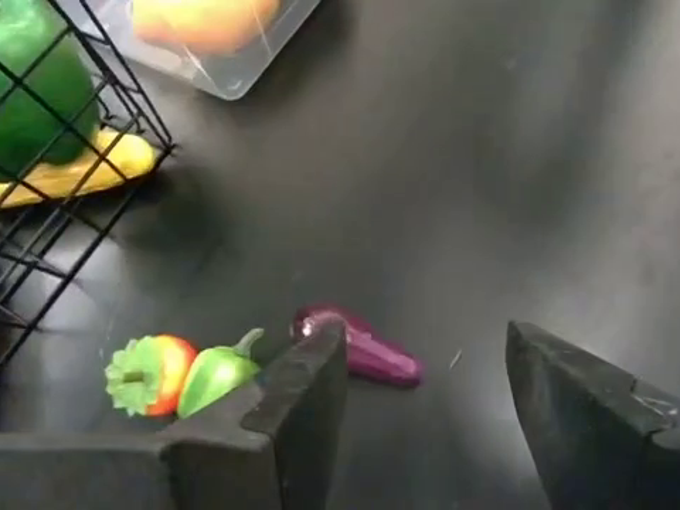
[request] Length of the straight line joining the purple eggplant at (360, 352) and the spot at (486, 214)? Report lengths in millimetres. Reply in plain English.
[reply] Around 89 millimetres, point to point.
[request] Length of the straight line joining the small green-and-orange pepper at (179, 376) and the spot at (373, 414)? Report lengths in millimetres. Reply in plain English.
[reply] Around 80 millimetres, point to point.
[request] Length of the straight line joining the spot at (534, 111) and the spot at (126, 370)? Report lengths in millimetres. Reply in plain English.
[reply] Around 226 millimetres, point to point.
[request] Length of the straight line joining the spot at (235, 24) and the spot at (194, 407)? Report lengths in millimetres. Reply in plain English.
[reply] Around 188 millimetres, point to point.
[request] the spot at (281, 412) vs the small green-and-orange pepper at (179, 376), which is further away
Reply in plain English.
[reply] Farther: the small green-and-orange pepper at (179, 376)
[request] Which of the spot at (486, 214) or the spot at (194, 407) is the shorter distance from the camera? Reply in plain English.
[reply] The spot at (194, 407) sits closer.
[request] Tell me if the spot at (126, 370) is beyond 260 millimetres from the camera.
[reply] No
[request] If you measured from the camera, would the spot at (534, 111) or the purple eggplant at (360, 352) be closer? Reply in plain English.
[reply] I'd say the purple eggplant at (360, 352).
